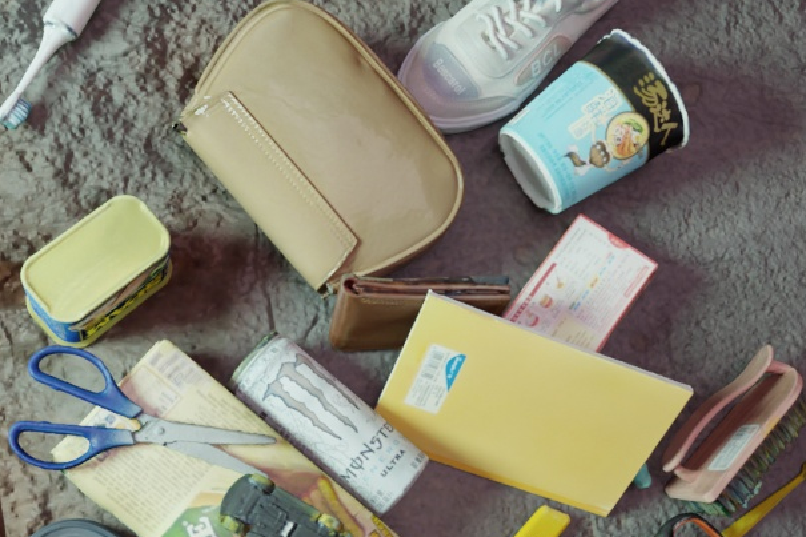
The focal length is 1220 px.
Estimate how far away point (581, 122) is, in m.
0.900
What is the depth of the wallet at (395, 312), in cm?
89.3
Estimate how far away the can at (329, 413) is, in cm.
88.2
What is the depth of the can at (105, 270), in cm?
83.9
